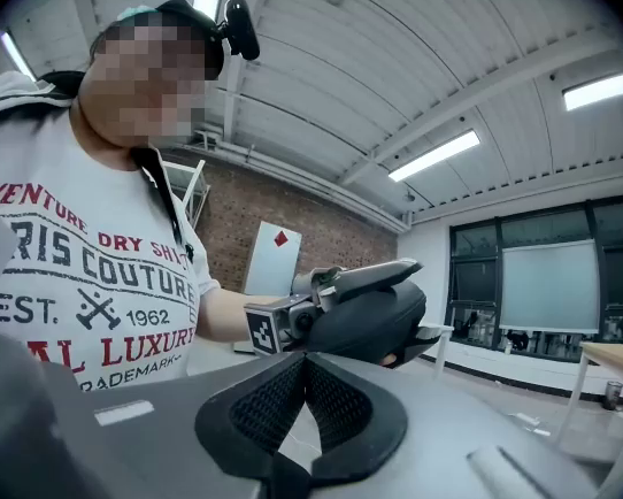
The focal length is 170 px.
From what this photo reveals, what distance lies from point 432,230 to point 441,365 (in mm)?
3080

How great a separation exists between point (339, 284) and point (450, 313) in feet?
12.129

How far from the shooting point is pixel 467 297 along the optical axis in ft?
7.980

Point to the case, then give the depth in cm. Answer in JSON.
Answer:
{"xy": [370, 317], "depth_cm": 12.4}

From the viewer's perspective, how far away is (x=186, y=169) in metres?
1.554

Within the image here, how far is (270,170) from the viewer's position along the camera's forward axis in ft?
8.608

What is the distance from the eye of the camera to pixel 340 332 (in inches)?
4.81

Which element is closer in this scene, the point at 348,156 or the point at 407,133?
the point at 407,133

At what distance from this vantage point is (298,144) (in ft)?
8.064

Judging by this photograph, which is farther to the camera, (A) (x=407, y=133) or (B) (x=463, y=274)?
(B) (x=463, y=274)

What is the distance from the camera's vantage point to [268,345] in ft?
0.523

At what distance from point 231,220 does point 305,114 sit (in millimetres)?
1808

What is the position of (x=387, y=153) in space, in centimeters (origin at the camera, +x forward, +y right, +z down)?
(208.9, 101.3, -128.8)

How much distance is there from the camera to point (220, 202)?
2.489 metres

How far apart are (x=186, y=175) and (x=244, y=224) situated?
112.7 centimetres

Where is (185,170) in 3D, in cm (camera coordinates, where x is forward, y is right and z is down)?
(155.8, -134.0, -87.3)

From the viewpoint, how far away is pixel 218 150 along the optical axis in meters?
2.308

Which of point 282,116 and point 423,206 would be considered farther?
point 423,206
